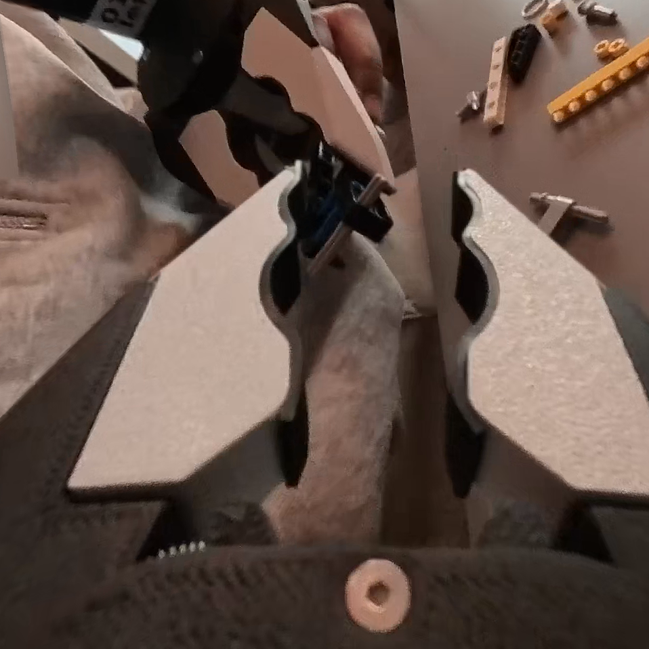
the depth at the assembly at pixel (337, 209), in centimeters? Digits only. 17.5
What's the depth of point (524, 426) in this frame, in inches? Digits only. 2.8
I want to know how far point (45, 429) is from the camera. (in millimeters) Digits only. 77
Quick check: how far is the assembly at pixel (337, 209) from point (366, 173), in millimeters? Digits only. 20
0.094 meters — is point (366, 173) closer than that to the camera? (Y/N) N
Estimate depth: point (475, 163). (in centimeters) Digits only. 26.3
